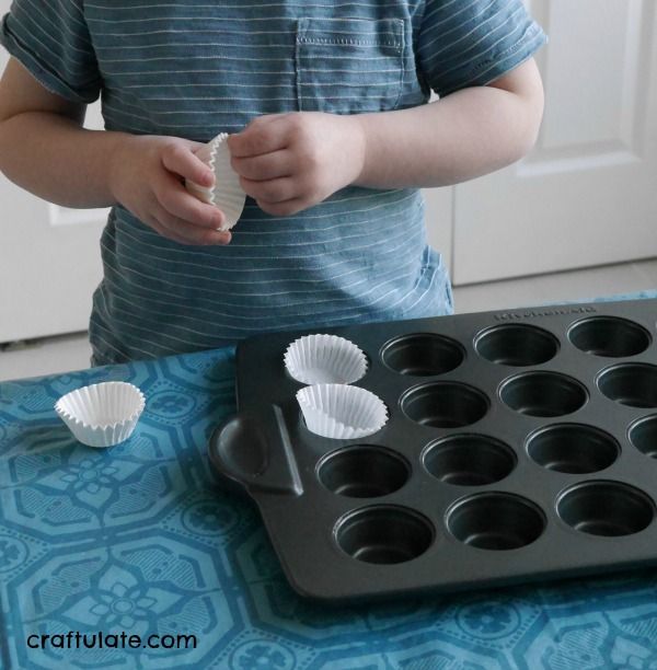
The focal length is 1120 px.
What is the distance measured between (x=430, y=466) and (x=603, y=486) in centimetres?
9

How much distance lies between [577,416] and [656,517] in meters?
0.09

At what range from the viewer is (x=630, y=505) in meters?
0.52

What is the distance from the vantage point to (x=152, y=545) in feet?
1.68

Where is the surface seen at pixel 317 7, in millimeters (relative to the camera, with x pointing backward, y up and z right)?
(-705, 207, -7)

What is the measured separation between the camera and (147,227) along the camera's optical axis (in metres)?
0.77

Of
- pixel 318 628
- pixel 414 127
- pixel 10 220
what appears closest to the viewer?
pixel 318 628

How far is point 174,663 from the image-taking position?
445mm

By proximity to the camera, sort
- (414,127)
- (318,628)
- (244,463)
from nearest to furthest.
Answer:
1. (318,628)
2. (244,463)
3. (414,127)

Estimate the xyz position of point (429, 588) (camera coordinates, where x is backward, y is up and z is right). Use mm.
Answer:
(-458, -104, 42)

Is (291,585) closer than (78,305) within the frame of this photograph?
Yes

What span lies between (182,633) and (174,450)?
141mm

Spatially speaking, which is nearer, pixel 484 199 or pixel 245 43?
pixel 245 43

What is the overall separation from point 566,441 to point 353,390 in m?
0.12

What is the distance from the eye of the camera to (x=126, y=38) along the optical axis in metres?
0.72

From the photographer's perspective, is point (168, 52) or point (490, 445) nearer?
point (490, 445)

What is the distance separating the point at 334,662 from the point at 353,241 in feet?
1.24

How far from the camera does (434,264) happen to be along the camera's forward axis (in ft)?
2.81

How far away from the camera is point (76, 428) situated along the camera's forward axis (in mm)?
584

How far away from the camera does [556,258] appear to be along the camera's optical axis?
1830 millimetres

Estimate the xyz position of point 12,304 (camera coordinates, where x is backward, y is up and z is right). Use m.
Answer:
(-1.63, 0.04, -0.46)

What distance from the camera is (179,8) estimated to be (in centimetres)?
70

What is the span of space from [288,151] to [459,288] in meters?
1.22
